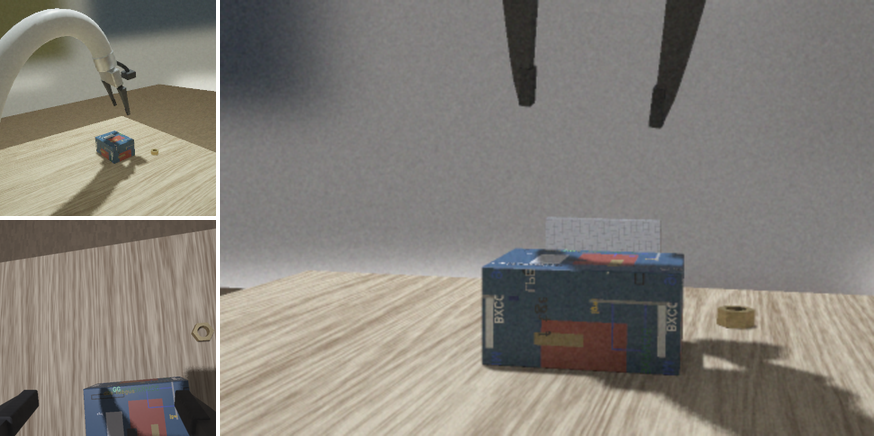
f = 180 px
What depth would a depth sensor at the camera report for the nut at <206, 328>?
25.6 cm.

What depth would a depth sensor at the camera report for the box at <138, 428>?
20.1 cm.

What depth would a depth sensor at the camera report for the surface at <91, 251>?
33.5 cm.

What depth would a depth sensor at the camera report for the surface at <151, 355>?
27.5 cm.

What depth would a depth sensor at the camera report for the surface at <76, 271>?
33.5 cm.

